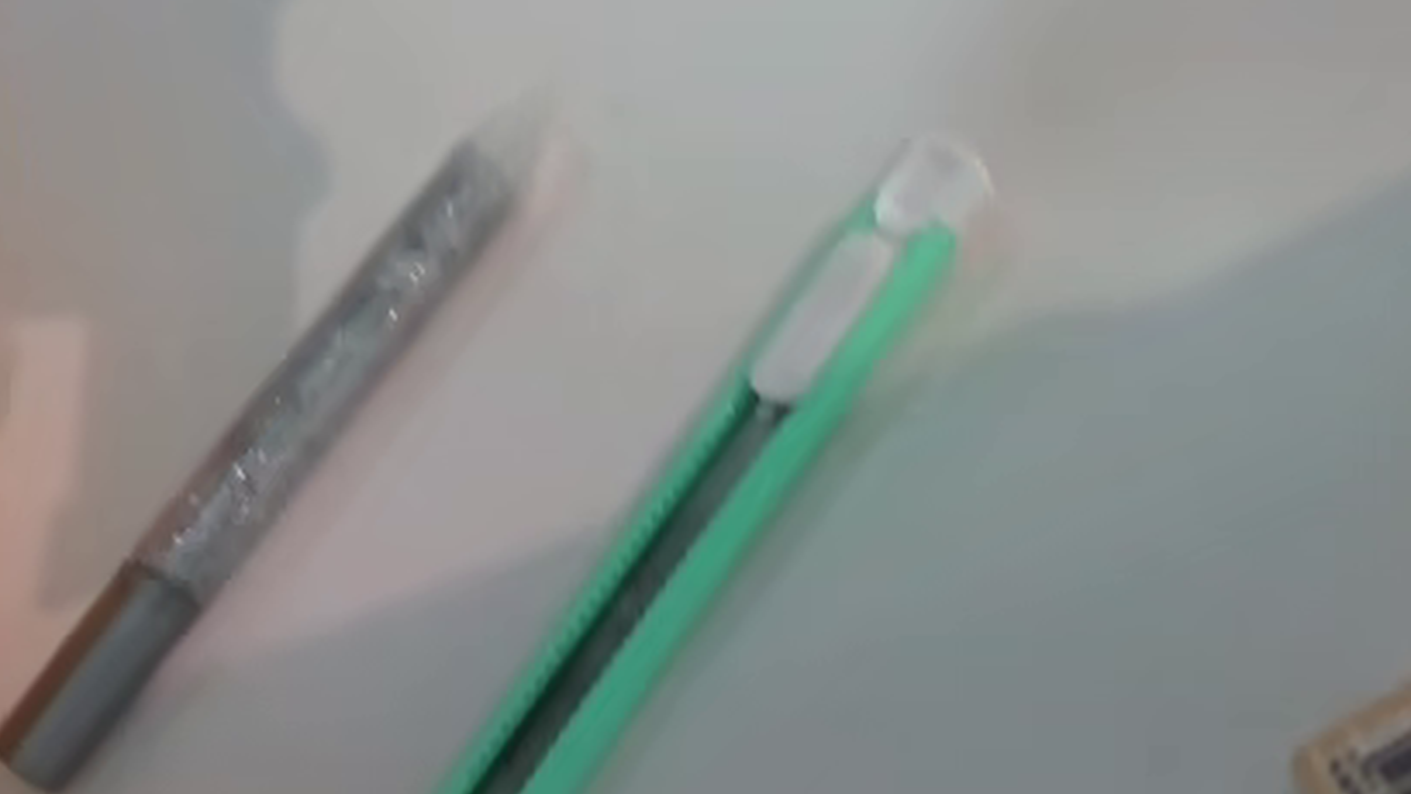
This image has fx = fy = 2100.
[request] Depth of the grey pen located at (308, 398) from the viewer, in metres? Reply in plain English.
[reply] In camera coordinates, the grey pen located at (308, 398) has a depth of 0.311 m.
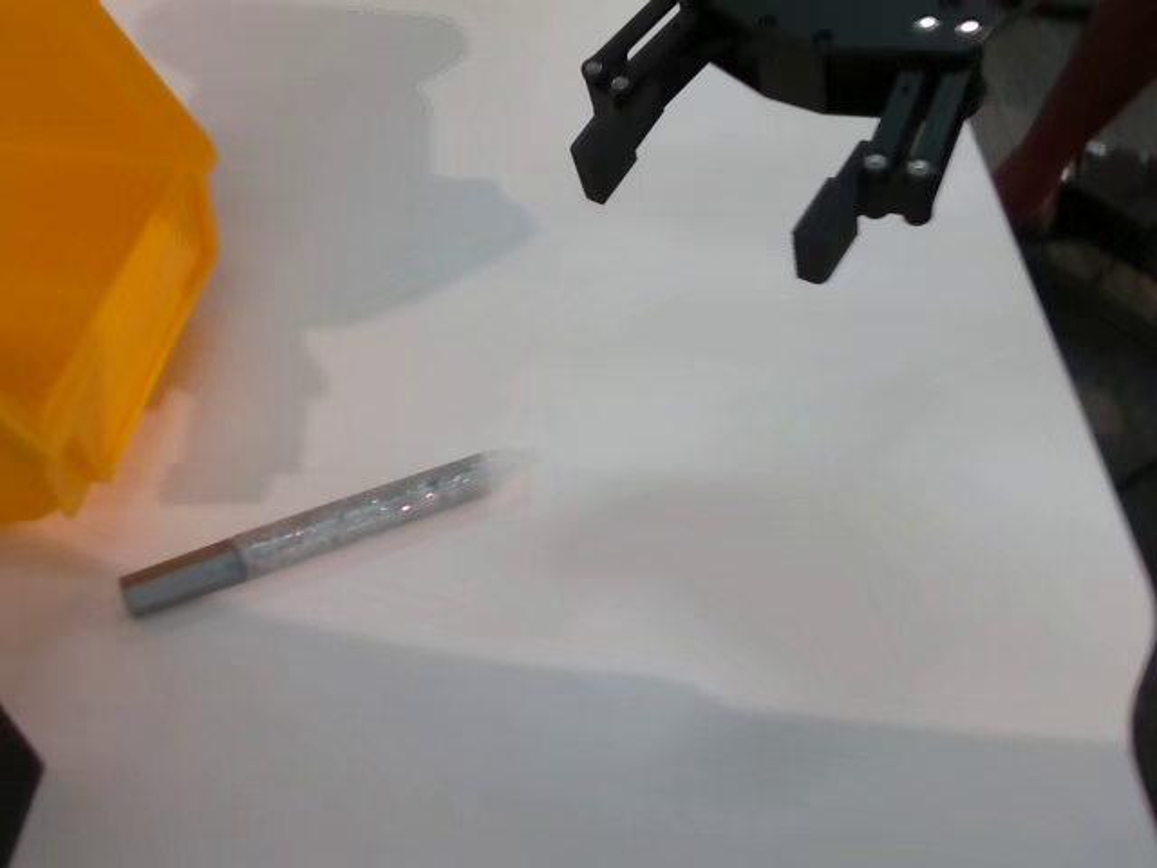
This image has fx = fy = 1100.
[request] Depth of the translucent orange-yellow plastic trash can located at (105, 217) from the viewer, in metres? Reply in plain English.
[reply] In camera coordinates, the translucent orange-yellow plastic trash can located at (105, 217) has a depth of 0.368 m.
